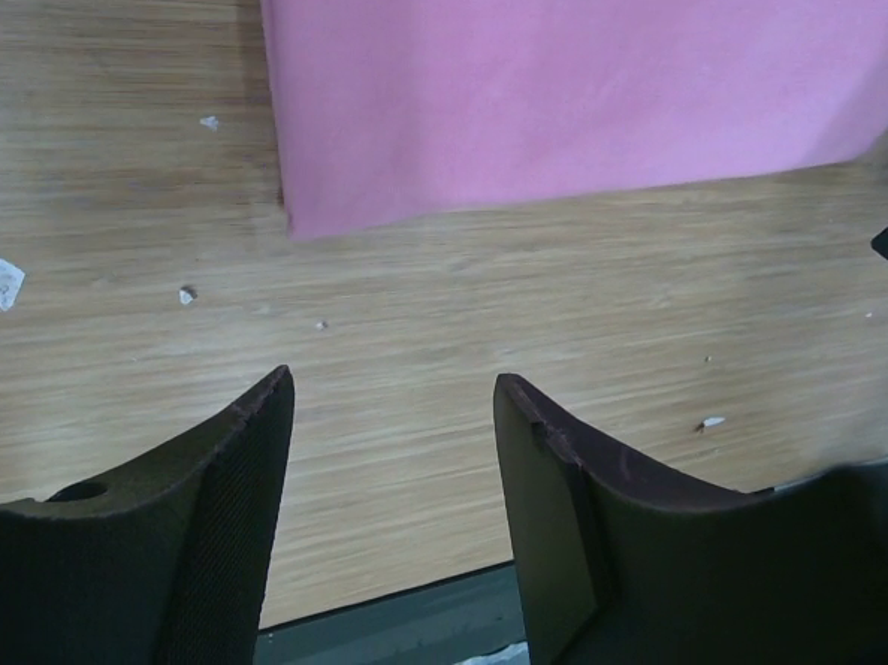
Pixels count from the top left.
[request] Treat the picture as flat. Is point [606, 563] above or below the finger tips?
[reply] below
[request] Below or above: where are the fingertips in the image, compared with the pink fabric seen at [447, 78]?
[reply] below
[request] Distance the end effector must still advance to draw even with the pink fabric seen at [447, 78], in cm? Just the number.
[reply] 6.0
